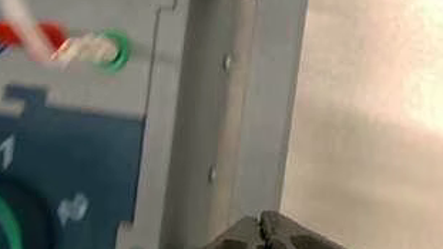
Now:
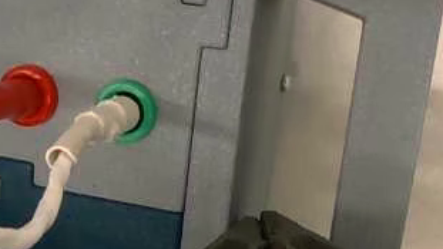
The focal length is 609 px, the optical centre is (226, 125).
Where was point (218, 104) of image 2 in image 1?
[168, 45]
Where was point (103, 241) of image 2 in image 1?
[91, 140]
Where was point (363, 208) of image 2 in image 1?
[263, 116]
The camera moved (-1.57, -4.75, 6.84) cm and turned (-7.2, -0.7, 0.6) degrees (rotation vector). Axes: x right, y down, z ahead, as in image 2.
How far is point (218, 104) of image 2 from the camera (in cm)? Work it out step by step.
Match in image 1: (168, 45)
Lens distortion: small
Corrected for the turn = (168, 45) rotated by (7.2, 0.7, -0.6) degrees = (173, -34)
Shift in y = -34 - 104 = -138 px
Pixels from centre = -34 - 125 = -159 px
Depth = (focal length × move down - pixels from centre × move ahead) / shift = (609 × (-4.75) - (-159) × 6.84) / (-138) = (-2892.75 - (-1087.56)) / (-138) = -1805.19 / (-138) = 13.1 cm
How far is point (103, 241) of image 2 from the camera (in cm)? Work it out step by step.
Match in image 1: (91, 140)
Lens distortion: small
Corrected for the turn = (91, 140) rotated by (7.2, 0.7, -0.6) degrees = (98, 65)
Shift in y = 65 - 241 = -176 px
Pixels from centre = 65 - 125 = -60 px
Depth = (focal length × move down - pixels from centre × move ahead) / shift = (609 × (-4.75) - (-60) × 6.84) / (-176) = (-2892.75 - (-410.4)) / (-176) = -2482.35 / (-176) = 14.1 cm
